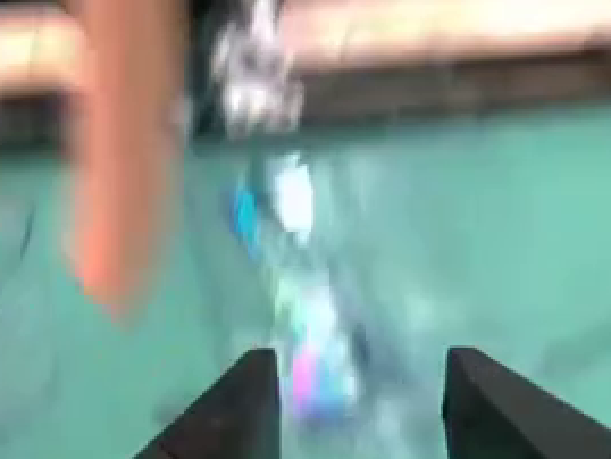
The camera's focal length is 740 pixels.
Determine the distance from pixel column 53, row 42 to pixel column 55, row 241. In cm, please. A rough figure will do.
about 22cm

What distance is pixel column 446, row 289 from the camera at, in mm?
about 436mm

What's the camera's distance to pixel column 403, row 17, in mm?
about 631mm

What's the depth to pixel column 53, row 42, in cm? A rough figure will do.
about 61cm

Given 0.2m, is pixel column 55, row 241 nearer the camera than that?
no

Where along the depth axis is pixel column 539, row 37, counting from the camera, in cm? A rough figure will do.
about 60cm

